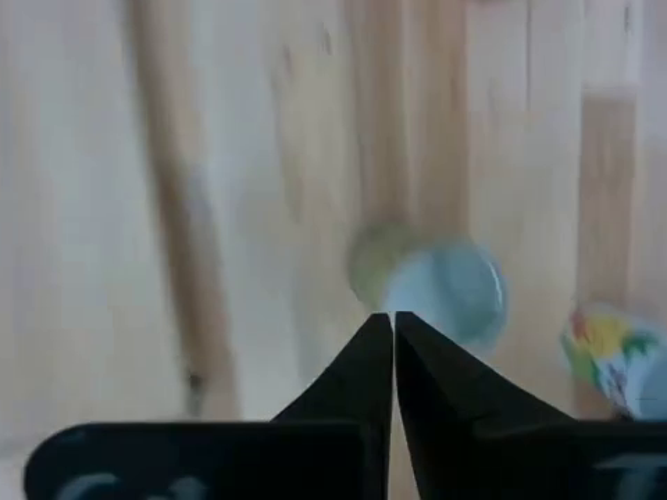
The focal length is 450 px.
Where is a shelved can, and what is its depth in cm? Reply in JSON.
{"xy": [659, 377], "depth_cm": 28.0}
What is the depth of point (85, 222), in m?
0.232
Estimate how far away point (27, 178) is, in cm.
22.2
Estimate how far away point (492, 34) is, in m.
0.296
